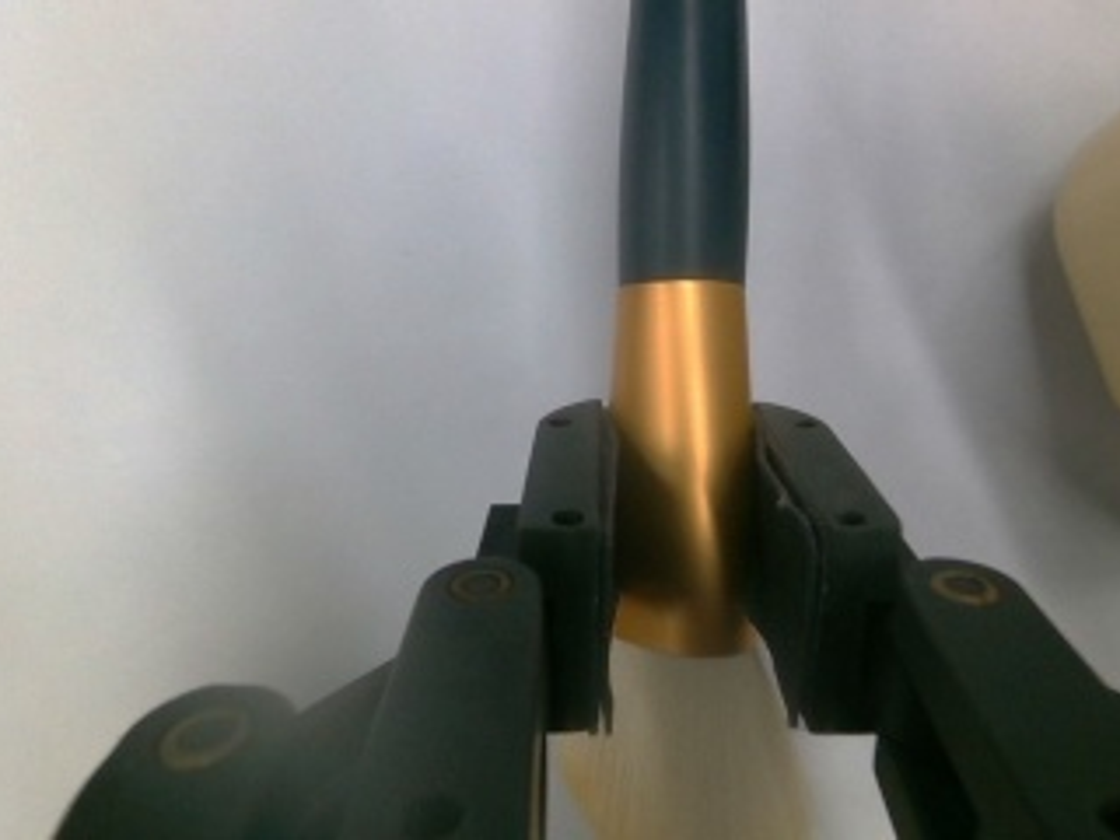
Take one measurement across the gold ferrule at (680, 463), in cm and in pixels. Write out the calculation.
True span ≈ 4.2 cm
Endpoints: (680, 281), (680, 652)
Span in the image = 652 - 281 = 371 px
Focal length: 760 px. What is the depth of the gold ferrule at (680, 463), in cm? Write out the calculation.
Depth = focal length · true span / span in the image = 760 · 4.2 / 371 = 8.6 cm
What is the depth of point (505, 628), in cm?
6.2
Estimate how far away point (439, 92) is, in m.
0.145
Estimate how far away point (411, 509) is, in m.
0.141
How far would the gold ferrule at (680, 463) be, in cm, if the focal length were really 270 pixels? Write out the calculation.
Depth = focal length · true span / span in the image = 270 · 4.2 / 371 = 3.1 cm
